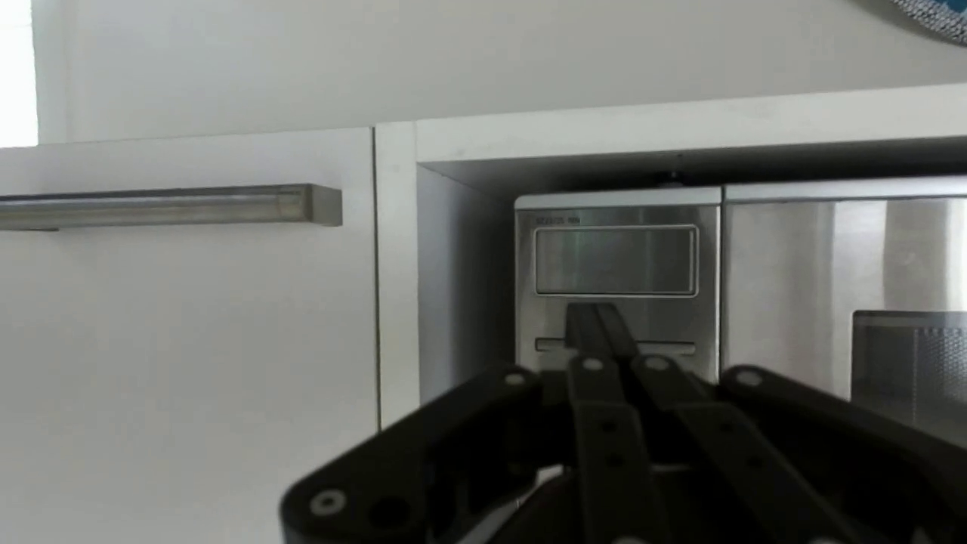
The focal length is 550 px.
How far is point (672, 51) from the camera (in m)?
0.61
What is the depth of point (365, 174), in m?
0.25
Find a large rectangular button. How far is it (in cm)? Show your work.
Pixel: (616, 262)
Opposite edges: (535, 260), (697, 260)
Apparent size = 697 − 535 = 162 px
True size ≈ 6.9 cm
Distance = focal length × true size / apparent size = 550 × 6.9 / 162 = 23.4 cm
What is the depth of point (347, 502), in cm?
8.5
